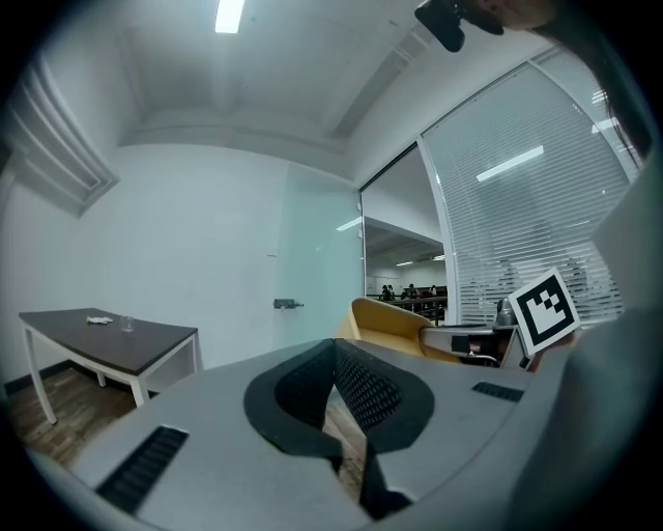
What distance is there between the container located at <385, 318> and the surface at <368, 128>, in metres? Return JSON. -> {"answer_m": 2.82}
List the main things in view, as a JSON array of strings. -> ["table", "clear cup", "crumpled white item", "glass door", "door handle", "yellow seat", "window blinds", "black-and-white square marker", "ceiling light", "gripper"]
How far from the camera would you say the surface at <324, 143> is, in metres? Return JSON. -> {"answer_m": 2.21}
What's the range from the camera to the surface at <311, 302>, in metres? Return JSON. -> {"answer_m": 1.47}
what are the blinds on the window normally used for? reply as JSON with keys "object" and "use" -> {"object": "blinds", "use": "controlling light and giving privacy"}
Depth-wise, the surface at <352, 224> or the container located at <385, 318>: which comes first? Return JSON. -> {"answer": "container located at <385, 318>"}
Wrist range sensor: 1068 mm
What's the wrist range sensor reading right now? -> The wrist range sensor reads 1068 mm.
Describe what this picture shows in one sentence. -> A fisheye view of a white-walled office room with a dark-topped table on the left, a glass door, a yellow seat, window blinds and a black-and-white square marker on the right.
